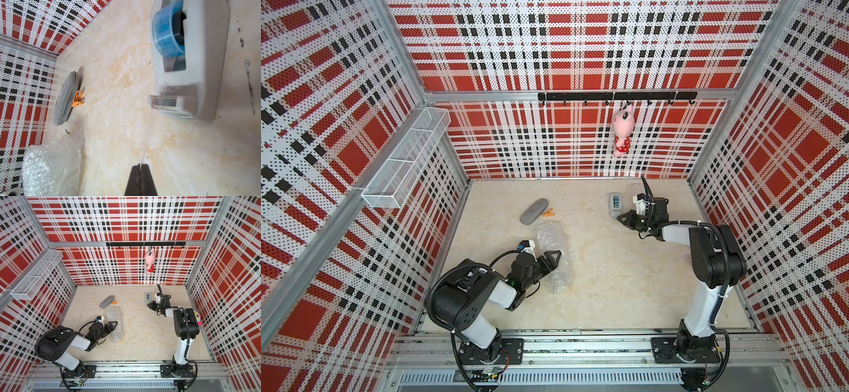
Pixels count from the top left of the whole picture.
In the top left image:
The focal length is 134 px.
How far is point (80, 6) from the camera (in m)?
0.43
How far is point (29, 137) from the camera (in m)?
0.65
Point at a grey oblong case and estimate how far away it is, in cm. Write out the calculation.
Pixel: (67, 99)
Edges: (57, 125), (76, 71)
Span in the image = √((76 - 57)² + (125 - 71)²) = 57 px
True span ≈ 15.8 cm
Distance = focal length × true span / span in the image = 134 × 15.8 / 57 = 37.1 cm
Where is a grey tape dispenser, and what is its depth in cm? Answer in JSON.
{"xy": [194, 56], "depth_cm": 10.6}
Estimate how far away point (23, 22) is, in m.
0.51
